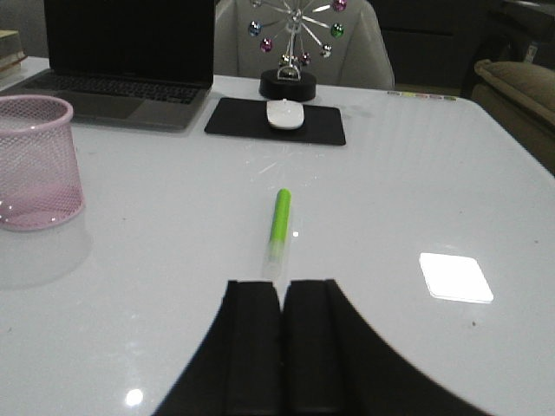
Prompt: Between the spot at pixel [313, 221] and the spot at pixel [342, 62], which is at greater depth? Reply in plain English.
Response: The spot at pixel [342, 62], it's more distant.

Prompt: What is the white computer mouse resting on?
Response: The white mouse is resting on a black mouse pad.

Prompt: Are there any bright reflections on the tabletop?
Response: Yes, a small bright spot of light is reflected on the tabletop near the bottom of the photo.

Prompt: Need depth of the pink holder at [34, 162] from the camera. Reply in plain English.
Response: Roughly 36.8 cm.

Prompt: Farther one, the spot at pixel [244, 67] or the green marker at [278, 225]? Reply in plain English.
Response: The spot at pixel [244, 67], I'd say.

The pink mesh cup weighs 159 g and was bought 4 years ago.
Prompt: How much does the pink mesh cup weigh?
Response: The pink mesh cup weighs 159 g.

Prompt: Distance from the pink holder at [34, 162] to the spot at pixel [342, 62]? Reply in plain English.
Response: Straight line: 76.7 cm.

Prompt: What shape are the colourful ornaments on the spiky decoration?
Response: The ornaments are round, like little balls.

